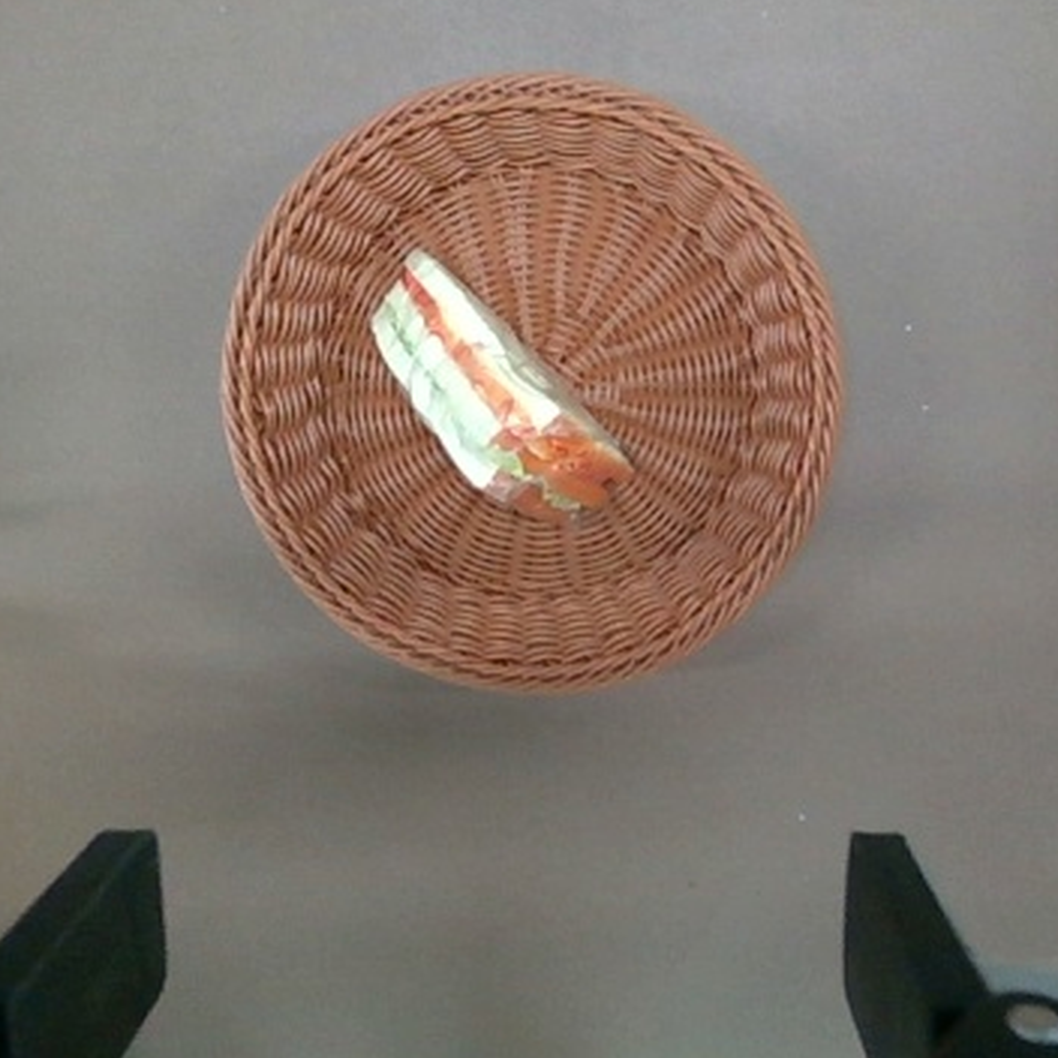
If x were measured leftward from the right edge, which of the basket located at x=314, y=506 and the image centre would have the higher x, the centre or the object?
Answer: The object
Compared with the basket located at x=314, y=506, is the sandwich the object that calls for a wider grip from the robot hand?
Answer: No
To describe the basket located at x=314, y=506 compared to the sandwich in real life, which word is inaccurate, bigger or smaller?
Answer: Smaller
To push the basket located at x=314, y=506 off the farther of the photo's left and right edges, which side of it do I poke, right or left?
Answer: Left
